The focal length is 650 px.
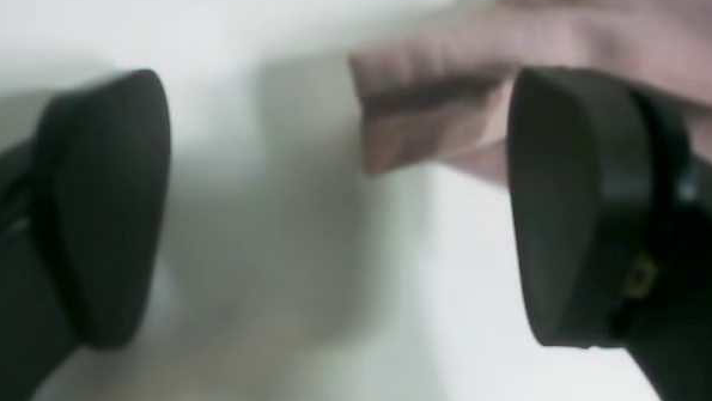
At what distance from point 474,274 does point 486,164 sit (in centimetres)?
2.6

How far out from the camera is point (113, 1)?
0.13m

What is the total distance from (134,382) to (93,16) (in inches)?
2.78

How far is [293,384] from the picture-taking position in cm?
11.6

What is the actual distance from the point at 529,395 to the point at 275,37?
0.09 meters

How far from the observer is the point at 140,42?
0.13 m

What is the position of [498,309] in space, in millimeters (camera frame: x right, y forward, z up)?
(29, 136, -22)

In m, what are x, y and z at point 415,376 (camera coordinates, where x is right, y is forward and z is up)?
(0.011, 0.124, -0.033)

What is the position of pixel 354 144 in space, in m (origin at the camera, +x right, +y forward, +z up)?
(0.000, 0.137, 0.012)

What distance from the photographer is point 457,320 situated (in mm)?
131

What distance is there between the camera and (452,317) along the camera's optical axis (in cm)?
13.1

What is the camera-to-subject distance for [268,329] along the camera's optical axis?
0.12 m

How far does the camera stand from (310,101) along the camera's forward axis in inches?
5.37

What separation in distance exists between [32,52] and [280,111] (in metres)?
0.05

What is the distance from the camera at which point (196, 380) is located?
11.1cm

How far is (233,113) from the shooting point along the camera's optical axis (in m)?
0.13
